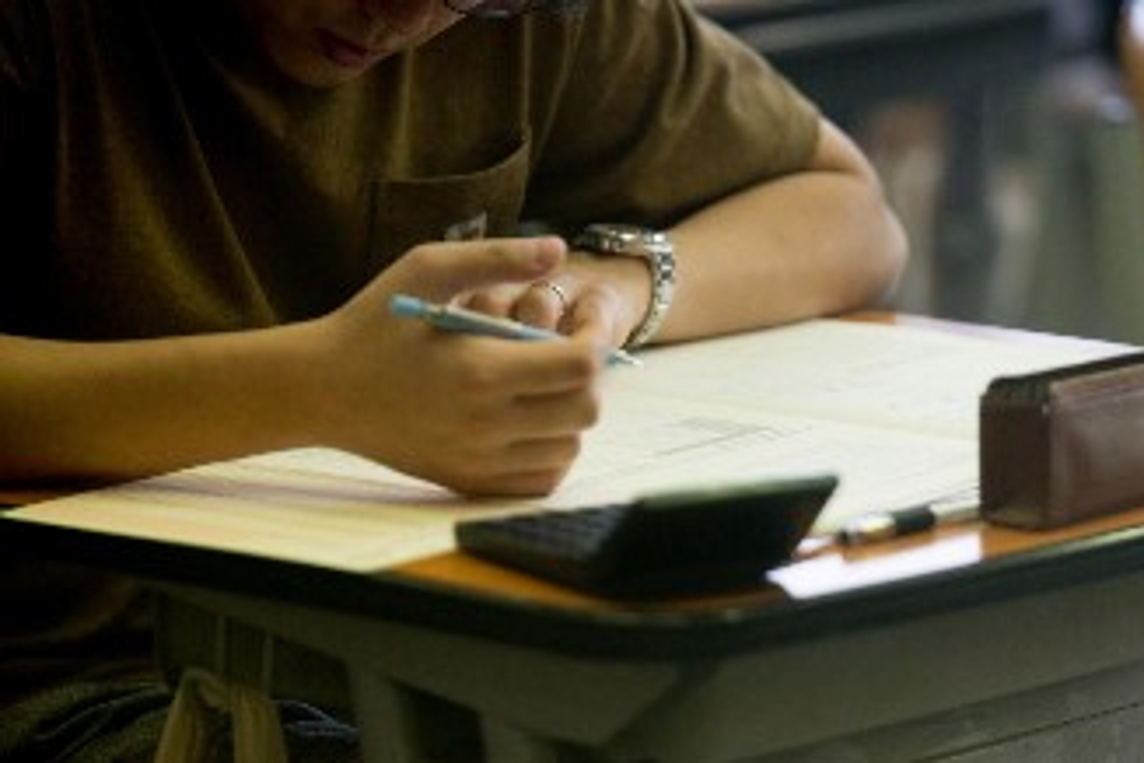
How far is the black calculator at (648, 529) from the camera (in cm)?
206.0
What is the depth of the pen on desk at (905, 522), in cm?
213.6
